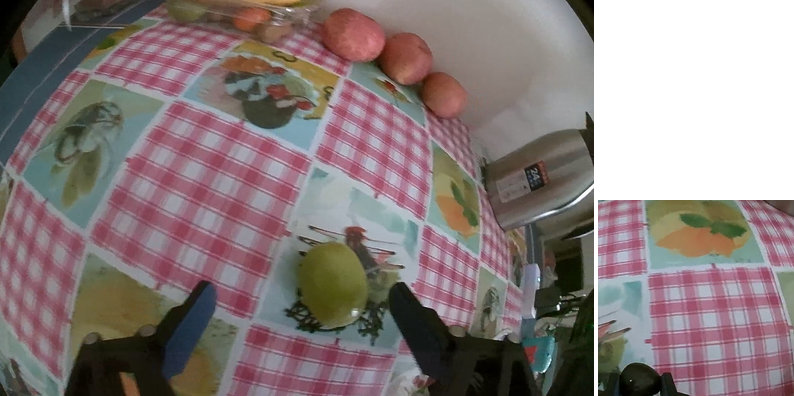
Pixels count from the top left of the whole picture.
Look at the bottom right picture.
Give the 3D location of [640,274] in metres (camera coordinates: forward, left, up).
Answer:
(0.168, 0.049, 0.022)

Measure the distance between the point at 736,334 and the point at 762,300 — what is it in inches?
1.63

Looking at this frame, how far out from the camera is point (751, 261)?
0.607 ft

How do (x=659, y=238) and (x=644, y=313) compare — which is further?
(x=659, y=238)

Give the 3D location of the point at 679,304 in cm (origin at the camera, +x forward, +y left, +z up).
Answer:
(15.9, 1.3, -0.5)

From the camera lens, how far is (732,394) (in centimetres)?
13.3

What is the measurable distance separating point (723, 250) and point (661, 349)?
0.11m

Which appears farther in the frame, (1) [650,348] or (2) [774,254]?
(2) [774,254]

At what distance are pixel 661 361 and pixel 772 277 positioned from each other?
12.9cm

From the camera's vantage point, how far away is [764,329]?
0.515 ft

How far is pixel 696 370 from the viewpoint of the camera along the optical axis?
0.454 ft

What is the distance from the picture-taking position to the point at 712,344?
14.8cm

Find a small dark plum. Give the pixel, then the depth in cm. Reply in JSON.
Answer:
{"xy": [640, 388], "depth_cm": 9.7}

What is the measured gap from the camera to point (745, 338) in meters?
0.15

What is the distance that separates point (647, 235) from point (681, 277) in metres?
0.06

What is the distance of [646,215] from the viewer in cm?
20.0

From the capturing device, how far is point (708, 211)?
0.21m
